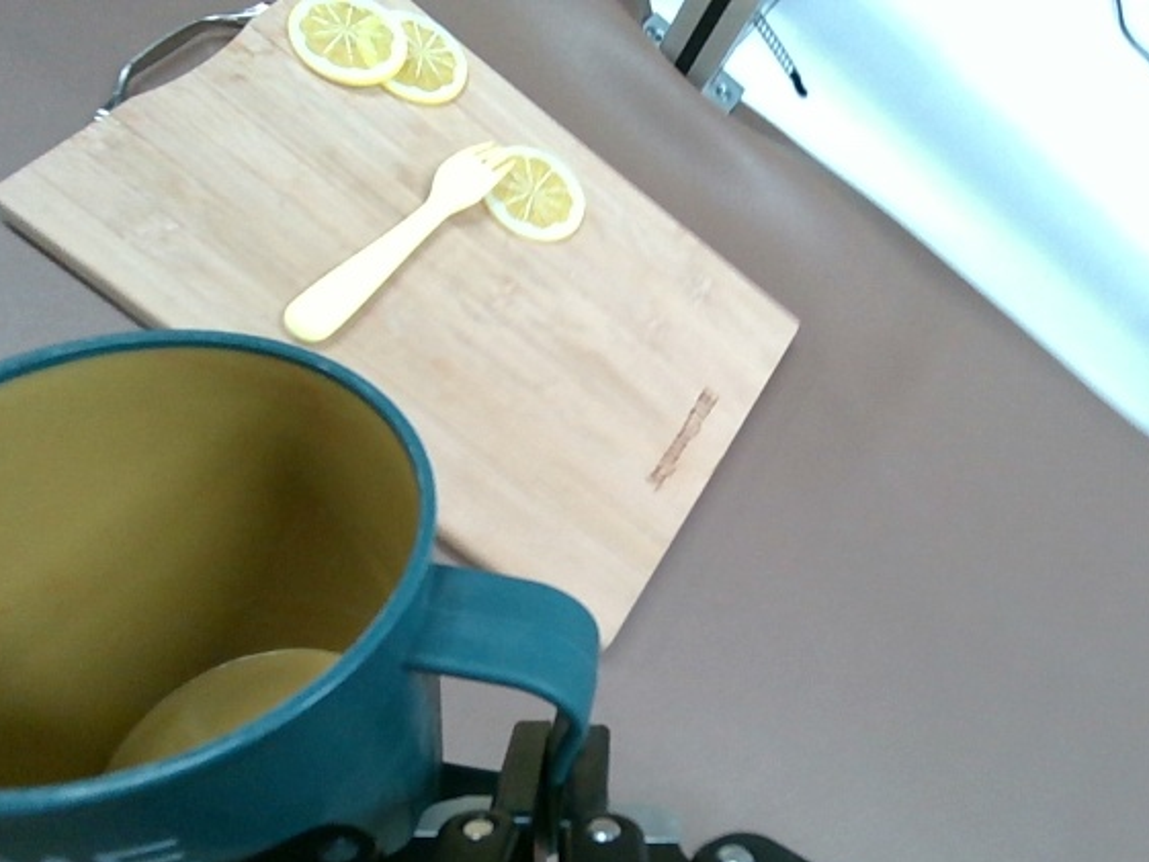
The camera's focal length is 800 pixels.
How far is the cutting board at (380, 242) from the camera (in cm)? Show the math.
Physical span ≈ 32.4 cm
Edges: (166, 84), (705, 482)
Span in the image = sqrt((705 - 166)^2 + (482 - 84)^2) = 670 px
Distance = focal length * physical span / span in the image = 800 * 32.4 / 670 = 38.7 cm
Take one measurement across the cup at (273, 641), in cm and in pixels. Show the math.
Physical span ≈ 7.8 cm
Edges: (273, 342), (273, 842)
Span in the image = 842 - 342 = 500 px
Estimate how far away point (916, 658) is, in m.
0.460
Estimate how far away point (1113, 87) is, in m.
0.774
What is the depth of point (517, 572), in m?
0.367
